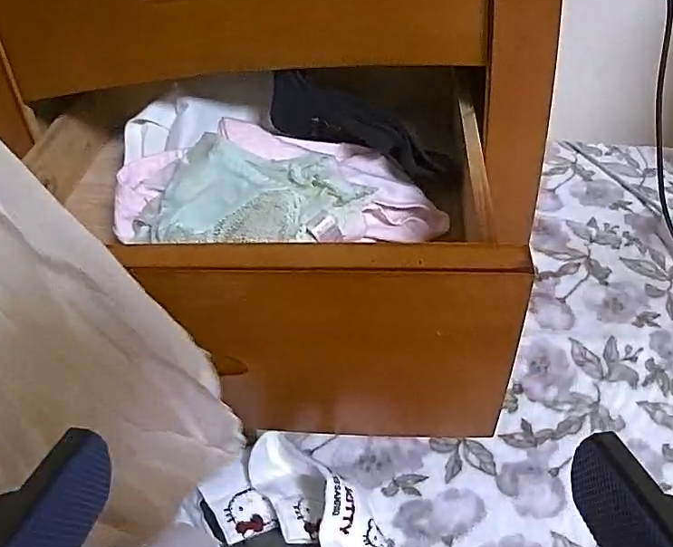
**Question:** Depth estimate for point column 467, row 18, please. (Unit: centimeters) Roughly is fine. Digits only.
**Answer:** 33

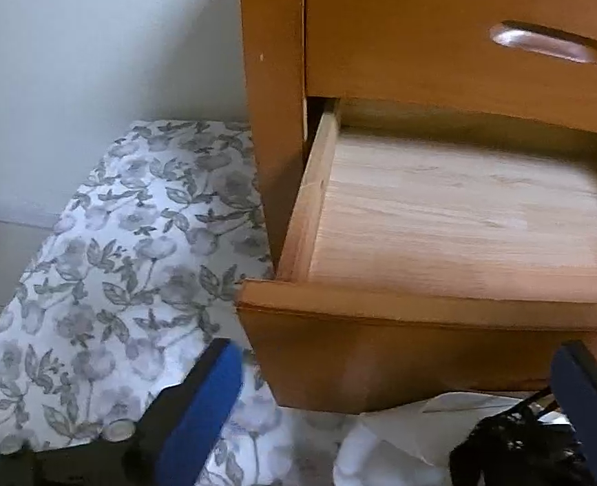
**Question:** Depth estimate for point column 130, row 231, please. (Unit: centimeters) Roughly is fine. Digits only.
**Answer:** 62

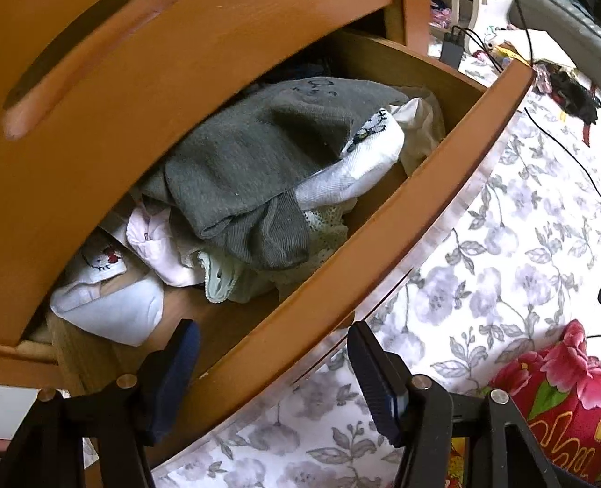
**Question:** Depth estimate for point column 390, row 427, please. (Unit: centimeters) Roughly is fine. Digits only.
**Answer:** 7

